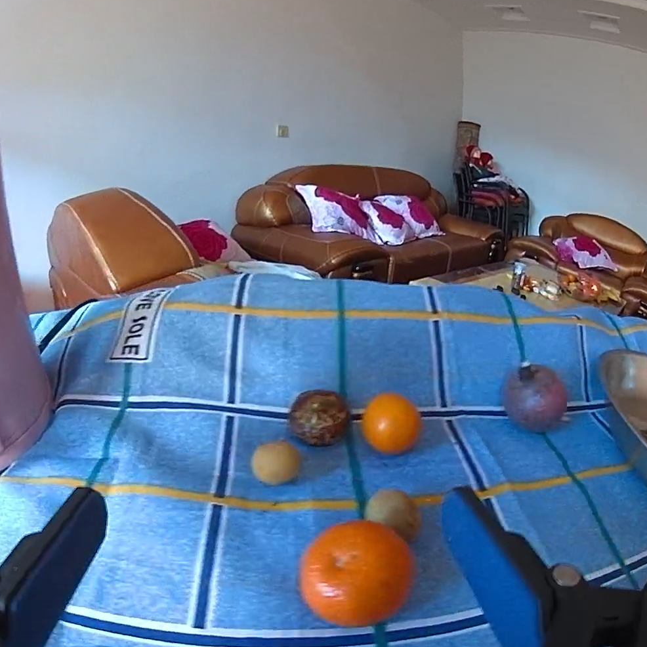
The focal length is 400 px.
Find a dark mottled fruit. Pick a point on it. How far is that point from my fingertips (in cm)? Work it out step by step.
Where the fingertips would meet: at (271, 481), depth ≈ 13.1 cm
Dark mottled fruit: at (318, 417), depth ≈ 24.7 cm
Forward = object depth − fingertip depth = 24.7 − 13.1 = 11.6 cm
Right of the fingertips ≈ 2.9 cm
Down from the fingertips ≈ -0.9 cm
Straight-line distance = √(forward² + right² + down²) = √(11.6² + 2.9² + (-0.9)²) = 12.0 cm
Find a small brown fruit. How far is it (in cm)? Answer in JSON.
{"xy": [394, 514], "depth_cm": 18.5}
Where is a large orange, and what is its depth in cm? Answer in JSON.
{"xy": [356, 573], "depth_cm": 13.7}
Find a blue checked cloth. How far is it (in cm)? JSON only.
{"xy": [179, 388], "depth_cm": 27.8}
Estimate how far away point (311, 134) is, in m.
2.571
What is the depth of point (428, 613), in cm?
14.9
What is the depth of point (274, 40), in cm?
205.0
